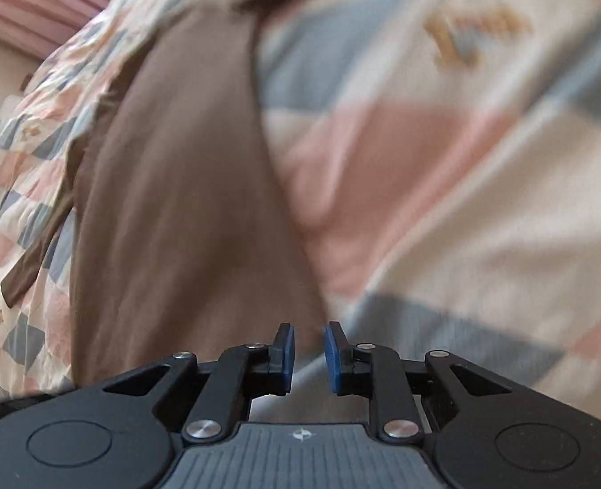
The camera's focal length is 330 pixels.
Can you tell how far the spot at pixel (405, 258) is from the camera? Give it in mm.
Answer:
171 millimetres or so.
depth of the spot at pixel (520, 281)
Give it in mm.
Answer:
The spot at pixel (520, 281) sits about 137 millimetres away.
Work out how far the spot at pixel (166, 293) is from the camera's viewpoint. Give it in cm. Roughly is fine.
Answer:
Around 27 centimetres.
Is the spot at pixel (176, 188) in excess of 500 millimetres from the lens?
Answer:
no
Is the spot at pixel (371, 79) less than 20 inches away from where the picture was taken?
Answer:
yes
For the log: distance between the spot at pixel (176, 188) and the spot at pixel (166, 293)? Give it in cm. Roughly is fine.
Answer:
9 centimetres
